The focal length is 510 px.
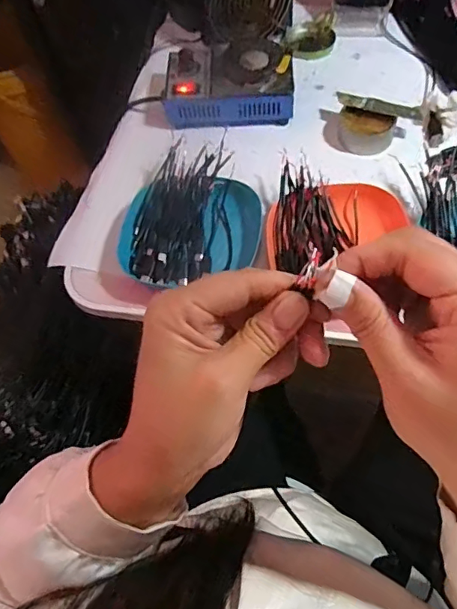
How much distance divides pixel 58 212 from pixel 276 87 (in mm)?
315

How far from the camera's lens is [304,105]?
2.104 ft

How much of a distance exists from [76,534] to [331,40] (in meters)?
0.668

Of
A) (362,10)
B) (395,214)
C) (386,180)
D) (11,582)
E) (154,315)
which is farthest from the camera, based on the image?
(362,10)

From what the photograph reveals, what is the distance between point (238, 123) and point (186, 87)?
72 millimetres

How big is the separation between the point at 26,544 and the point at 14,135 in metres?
1.108

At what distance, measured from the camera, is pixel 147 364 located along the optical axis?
9.67 inches

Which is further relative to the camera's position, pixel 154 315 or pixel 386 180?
pixel 386 180

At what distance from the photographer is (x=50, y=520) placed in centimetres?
27.2

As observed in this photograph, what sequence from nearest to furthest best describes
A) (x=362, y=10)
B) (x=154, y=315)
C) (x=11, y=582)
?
(x=154, y=315), (x=11, y=582), (x=362, y=10)

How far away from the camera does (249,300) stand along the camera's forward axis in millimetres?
242

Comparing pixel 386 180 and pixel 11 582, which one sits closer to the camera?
pixel 11 582

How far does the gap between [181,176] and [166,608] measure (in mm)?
420

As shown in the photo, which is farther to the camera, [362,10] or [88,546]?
[362,10]

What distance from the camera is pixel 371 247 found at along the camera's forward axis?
224 mm

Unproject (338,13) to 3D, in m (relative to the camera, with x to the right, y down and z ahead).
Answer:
(0.146, -0.378, 0.694)

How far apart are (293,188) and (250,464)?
392 mm

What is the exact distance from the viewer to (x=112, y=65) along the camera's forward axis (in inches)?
36.51

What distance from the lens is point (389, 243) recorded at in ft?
0.726

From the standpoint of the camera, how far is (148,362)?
24.5 cm

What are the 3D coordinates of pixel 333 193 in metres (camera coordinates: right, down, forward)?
(0.109, -0.112, 0.526)

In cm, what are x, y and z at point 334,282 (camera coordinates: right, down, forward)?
(4.7, -0.9, 22.0)

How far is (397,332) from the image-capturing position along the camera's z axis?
219mm
